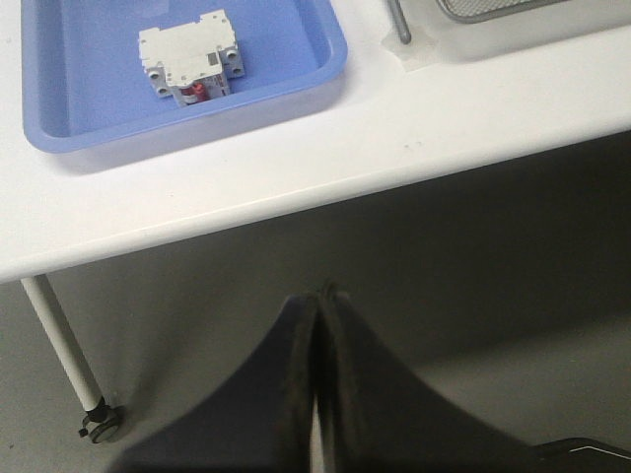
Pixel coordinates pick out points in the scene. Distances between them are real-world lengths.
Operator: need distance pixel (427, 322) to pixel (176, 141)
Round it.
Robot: ~82cm.
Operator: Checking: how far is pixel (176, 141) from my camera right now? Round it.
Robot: ~39cm.
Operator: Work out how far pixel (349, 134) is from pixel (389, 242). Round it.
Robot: ~78cm.
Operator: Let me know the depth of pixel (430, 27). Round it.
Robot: ~43cm.
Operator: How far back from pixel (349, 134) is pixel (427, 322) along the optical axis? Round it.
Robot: ~68cm.
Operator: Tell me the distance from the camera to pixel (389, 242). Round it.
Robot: ~114cm.
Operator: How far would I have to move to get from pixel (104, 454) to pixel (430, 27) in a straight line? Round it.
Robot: ~107cm.
